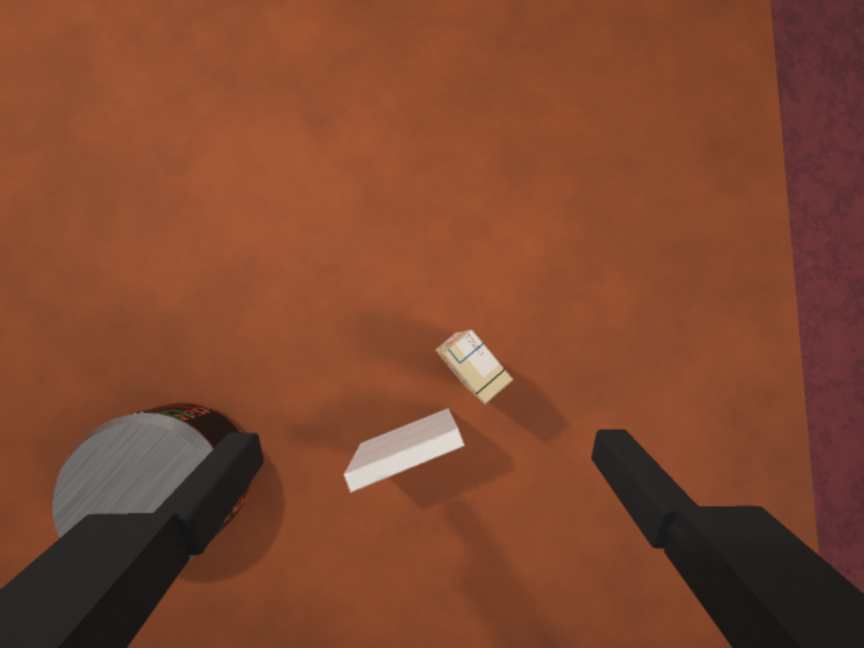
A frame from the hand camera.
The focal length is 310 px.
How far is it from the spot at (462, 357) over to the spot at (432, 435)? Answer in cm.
4.7
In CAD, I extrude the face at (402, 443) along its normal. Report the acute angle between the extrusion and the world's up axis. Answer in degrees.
90
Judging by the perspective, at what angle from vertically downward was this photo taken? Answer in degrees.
4
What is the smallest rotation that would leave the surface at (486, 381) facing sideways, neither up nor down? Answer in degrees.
90
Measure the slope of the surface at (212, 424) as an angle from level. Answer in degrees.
90
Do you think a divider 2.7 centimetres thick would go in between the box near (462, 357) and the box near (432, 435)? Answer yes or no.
no
